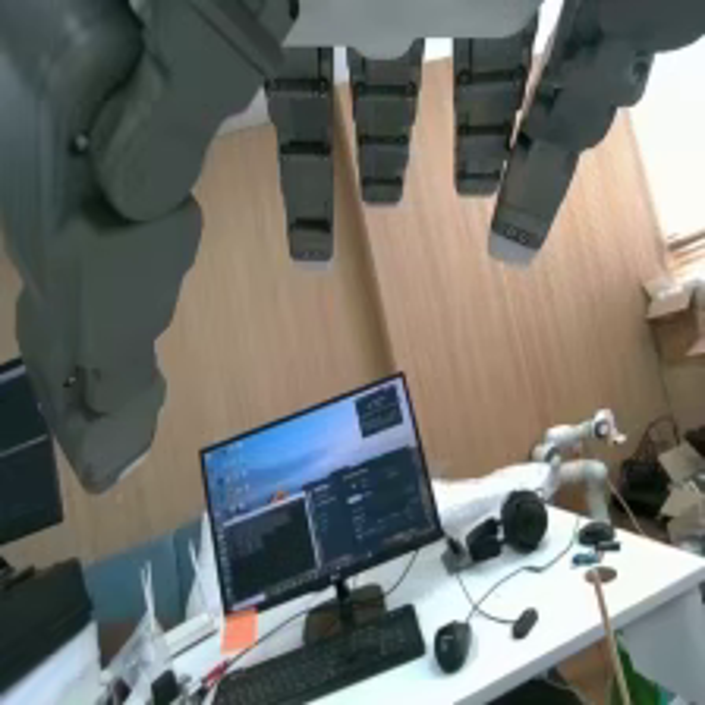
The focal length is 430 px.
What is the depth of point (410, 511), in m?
1.047
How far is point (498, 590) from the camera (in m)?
0.928
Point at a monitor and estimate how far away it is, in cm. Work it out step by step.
Pixel: (316, 498)
Opposite edges: (212, 531), (424, 461)
Span in pixels = sqrt((424 - 212)**2 + (531 - 461)**2) = 223 px
Physical span ~ 53.3 cm
Depth = focal length * physical span / span in pixels = 430 * 53.3 / 223 = 102.8 cm
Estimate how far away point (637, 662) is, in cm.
78.0
